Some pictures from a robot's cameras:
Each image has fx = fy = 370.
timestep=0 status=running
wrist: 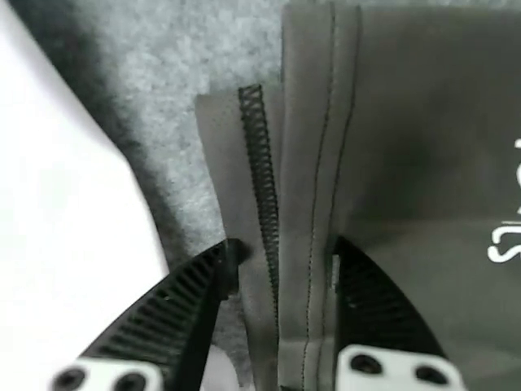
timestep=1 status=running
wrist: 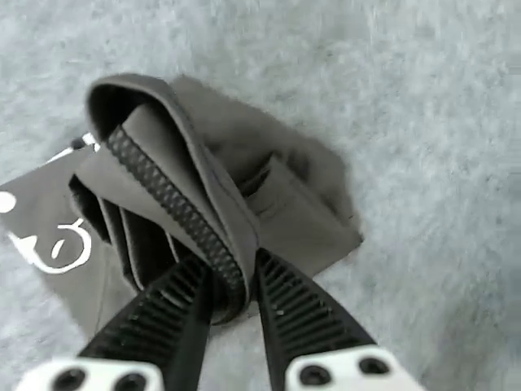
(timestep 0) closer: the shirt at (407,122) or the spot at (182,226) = The shirt at (407,122)
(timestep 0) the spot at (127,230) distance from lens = 10.9 cm
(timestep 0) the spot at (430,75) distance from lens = 9.8 cm
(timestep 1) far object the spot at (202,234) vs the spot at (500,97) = The spot at (500,97)
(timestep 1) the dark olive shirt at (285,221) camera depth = 21.3 cm
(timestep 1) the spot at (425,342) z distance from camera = 23.9 cm
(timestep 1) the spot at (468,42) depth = 23.2 cm
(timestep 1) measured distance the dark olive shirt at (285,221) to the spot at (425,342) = 12.5 cm
